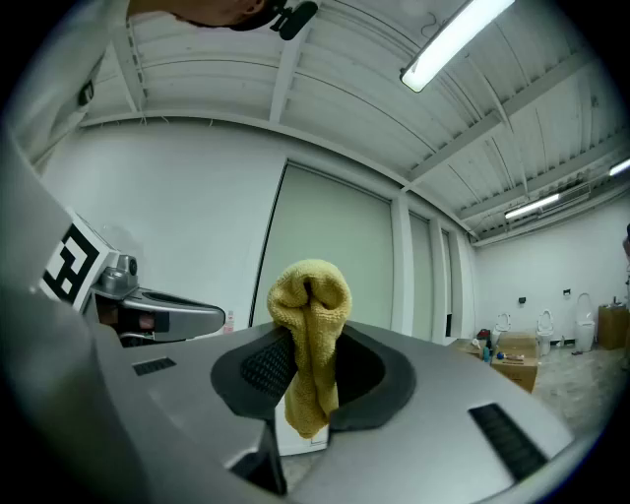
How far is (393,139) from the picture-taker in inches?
59.70

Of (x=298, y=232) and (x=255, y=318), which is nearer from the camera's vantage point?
(x=255, y=318)

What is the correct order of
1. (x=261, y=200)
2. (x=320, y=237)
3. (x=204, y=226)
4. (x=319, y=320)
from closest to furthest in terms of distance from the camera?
(x=319, y=320), (x=204, y=226), (x=261, y=200), (x=320, y=237)

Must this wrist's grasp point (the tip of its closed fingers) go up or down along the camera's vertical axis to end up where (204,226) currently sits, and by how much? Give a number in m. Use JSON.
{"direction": "up", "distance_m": 0.248}

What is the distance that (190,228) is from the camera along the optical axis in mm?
1011

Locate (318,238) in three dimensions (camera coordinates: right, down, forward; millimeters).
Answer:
(21, -127, 1598)

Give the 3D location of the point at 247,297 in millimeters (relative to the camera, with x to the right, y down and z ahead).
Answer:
(-531, 365, 1060)

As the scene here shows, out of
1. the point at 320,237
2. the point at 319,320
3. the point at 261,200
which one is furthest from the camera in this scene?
the point at 320,237

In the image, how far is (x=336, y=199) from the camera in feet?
6.02

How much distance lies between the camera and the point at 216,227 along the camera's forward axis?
3.588ft

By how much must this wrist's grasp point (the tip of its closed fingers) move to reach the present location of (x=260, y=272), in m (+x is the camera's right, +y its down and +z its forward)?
(-0.507, 0.146, 1.200)

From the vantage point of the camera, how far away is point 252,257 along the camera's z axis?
1150 millimetres

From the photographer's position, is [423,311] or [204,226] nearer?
[204,226]

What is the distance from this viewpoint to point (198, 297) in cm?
91.9

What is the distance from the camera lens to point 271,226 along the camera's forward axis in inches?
57.20

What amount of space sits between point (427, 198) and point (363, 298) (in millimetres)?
2048

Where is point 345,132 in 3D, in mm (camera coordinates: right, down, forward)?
(354, -1466, 1549)

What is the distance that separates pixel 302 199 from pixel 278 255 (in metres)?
0.72

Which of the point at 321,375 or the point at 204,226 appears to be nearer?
the point at 321,375

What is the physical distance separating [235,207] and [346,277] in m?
1.29

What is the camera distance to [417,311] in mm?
1871

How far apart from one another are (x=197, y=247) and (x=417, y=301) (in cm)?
274.4

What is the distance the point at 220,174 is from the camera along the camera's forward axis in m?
1.22

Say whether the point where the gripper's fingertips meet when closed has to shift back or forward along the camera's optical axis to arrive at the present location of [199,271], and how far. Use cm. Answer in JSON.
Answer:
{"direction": "forward", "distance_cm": 86.2}

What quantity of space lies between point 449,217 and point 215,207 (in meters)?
4.04

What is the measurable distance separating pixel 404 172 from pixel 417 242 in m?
1.16

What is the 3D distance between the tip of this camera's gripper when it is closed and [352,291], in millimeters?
1571
